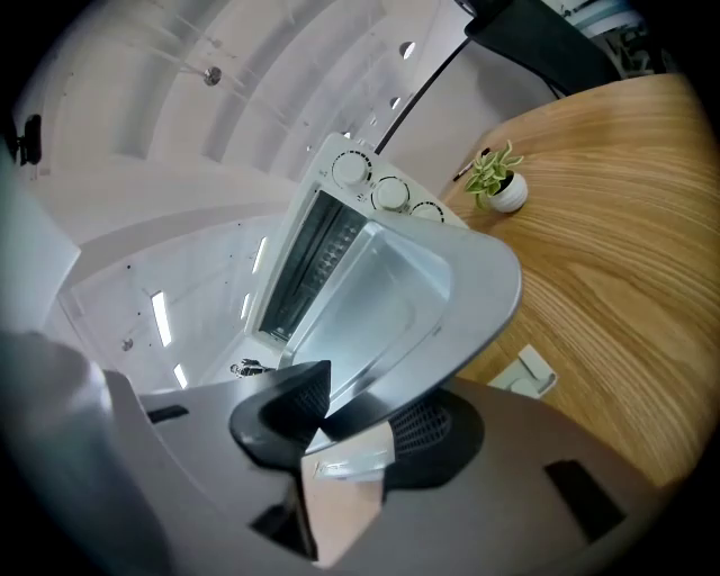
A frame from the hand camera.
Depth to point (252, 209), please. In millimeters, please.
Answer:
1822 mm
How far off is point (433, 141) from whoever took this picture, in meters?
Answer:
0.407 m
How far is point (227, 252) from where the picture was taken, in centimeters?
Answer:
361.3 cm
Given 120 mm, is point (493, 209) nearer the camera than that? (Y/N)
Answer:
N
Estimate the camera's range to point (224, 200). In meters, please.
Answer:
1.392 m
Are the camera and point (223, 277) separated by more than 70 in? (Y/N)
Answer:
Y
